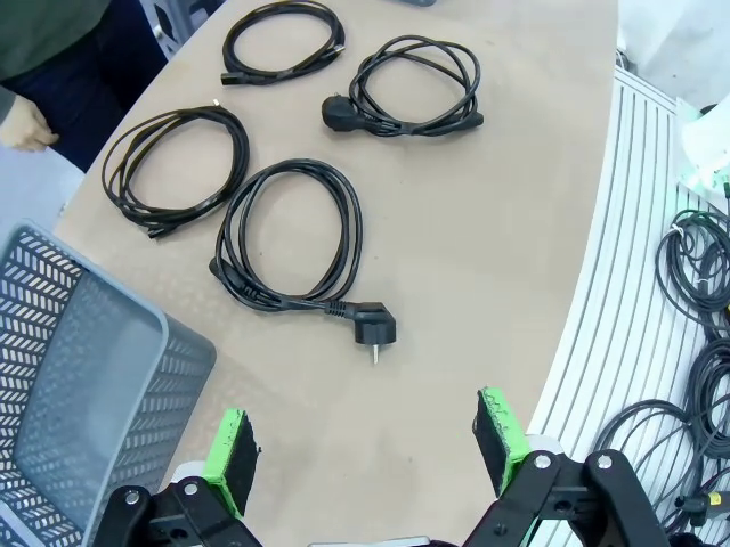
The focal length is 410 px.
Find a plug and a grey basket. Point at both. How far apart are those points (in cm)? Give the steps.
Plug: pixel (373, 321), depth: about 35.9 cm
Grey basket: pixel (105, 375), depth: about 37.4 cm
Difference in the image plane: about 29.3 cm
Depth difference = 37.4 - 35.9 = 1.5 cm
Total distance = sqrt(difference in the image plane^2 + depth difference^2) = sqrt(29.3^2 + 1.5^2) = 29.3 cm
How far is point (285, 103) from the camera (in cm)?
46.0
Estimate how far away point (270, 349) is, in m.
0.39
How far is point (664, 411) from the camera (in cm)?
49.3
